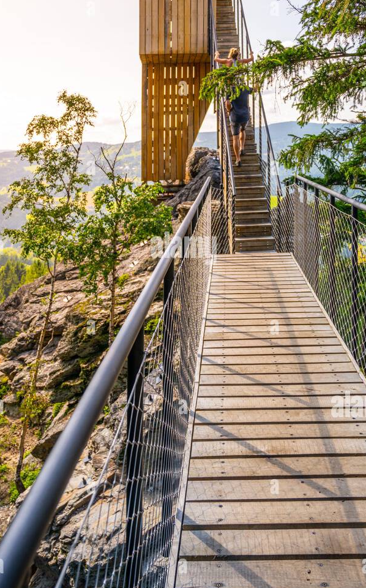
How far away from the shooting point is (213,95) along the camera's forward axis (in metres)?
6.53

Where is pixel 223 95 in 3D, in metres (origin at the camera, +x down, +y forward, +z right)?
(-2.60, 6.85, 0.53)

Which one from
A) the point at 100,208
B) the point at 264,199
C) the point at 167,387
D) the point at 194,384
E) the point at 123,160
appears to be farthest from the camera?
the point at 123,160

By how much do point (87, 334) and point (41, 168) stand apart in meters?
5.96

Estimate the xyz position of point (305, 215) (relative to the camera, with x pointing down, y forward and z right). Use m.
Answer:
(-0.98, 6.60, 1.53)

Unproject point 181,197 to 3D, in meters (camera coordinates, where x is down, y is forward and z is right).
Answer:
(-2.96, 16.13, -0.05)

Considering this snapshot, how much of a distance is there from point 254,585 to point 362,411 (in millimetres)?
1627

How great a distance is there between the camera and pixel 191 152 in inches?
651

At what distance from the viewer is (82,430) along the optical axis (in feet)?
3.40

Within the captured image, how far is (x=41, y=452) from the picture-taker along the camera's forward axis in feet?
47.5

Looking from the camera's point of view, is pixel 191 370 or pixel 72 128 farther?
pixel 72 128

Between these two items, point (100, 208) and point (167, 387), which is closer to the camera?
point (167, 387)

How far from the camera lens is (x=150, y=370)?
7.05ft

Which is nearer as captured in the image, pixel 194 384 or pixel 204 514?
pixel 204 514

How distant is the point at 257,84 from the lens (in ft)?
20.6

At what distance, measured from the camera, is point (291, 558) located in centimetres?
230

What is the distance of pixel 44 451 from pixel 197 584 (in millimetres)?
12953

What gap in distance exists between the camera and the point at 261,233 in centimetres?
947

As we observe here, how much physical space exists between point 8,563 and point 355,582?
1.92m

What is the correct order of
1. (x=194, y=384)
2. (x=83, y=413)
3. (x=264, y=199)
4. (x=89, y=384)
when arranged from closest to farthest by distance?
(x=83, y=413) < (x=89, y=384) < (x=194, y=384) < (x=264, y=199)

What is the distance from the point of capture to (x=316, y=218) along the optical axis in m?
5.67

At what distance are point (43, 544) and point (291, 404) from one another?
310 inches

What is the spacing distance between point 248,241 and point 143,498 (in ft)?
25.0
